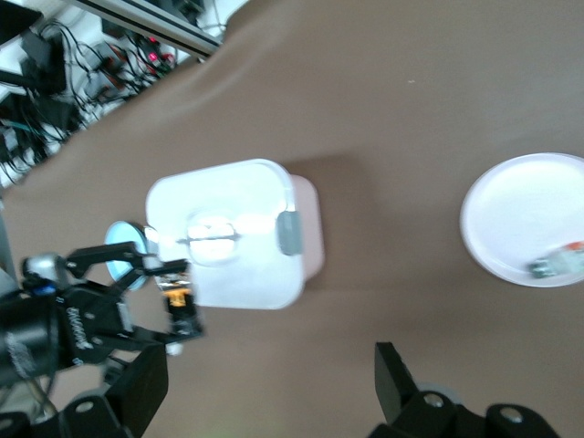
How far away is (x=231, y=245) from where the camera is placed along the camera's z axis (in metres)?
0.58

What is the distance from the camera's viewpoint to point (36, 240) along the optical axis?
48.54 inches

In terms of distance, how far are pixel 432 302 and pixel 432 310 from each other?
0.01 metres

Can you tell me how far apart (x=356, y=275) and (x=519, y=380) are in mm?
291

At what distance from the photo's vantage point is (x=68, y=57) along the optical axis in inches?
41.26

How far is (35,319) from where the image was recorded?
1.047 feet

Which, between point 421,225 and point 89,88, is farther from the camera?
point 89,88

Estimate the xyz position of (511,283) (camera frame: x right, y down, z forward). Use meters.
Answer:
(0.322, 0.093, 0.519)

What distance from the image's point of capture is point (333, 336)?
2.208ft

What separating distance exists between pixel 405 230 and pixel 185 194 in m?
0.38

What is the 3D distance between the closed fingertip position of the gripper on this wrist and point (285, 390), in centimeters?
64.8

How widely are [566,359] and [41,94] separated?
1453 mm

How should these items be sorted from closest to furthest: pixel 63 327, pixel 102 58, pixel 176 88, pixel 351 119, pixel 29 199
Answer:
pixel 63 327 → pixel 351 119 → pixel 176 88 → pixel 102 58 → pixel 29 199

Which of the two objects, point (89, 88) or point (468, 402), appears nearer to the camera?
point (468, 402)

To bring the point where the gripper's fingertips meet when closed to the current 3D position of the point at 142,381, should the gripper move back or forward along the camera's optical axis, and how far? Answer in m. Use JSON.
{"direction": "back", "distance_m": 0.039}

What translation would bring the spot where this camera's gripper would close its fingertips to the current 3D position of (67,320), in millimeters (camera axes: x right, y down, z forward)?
(-201, 34, 163)

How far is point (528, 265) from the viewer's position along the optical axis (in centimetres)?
49.9

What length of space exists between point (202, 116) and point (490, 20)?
0.57 metres

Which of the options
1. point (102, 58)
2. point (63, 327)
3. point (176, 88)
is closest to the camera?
point (63, 327)

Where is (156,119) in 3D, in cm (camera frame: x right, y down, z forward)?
(-34.1, -24.9, 87.0)

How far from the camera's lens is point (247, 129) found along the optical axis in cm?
73.3

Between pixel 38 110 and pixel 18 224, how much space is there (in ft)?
1.48

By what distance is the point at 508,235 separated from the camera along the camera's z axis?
1.679ft

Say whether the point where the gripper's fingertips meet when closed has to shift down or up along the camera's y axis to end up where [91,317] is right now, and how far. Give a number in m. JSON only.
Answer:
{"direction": "down", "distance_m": 0.031}

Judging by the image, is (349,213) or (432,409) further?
(349,213)

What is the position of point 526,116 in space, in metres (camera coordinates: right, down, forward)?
(0.328, -0.147, 0.495)

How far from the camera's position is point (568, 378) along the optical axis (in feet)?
1.62
